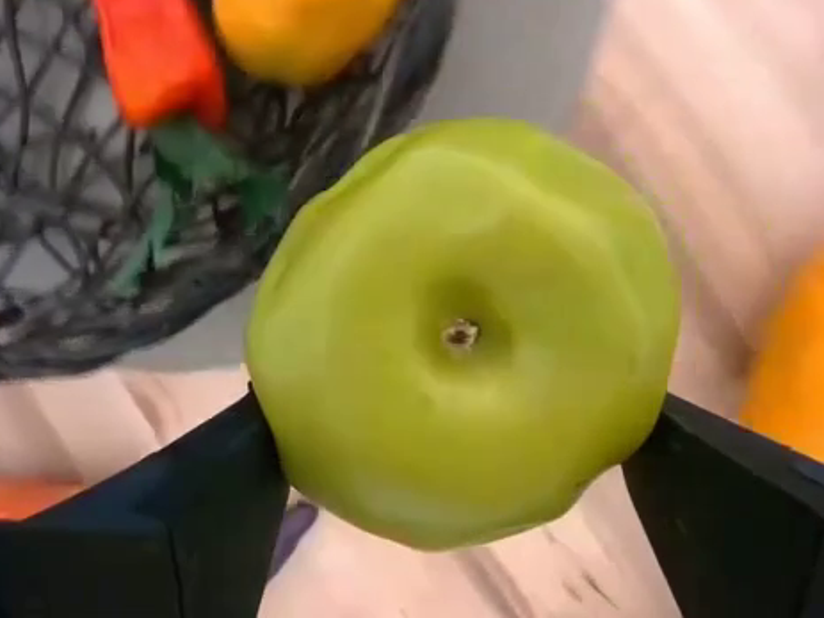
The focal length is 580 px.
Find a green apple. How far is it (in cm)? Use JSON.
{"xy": [460, 342], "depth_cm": 8.4}
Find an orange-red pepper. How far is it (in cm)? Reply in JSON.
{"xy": [159, 56], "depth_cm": 18.1}
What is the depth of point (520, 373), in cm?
8.2
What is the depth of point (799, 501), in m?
0.062
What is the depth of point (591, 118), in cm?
21.7
